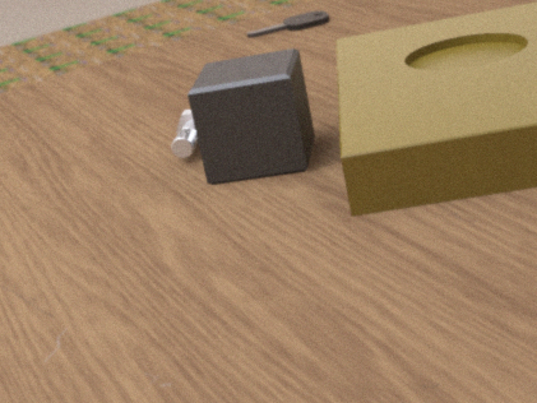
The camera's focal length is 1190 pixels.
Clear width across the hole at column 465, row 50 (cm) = 4 cm
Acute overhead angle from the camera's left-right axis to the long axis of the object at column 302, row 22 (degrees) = 12 deg
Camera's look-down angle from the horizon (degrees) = 21 deg
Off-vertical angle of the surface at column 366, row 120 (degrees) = 90 deg
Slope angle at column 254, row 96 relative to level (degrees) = 90 deg
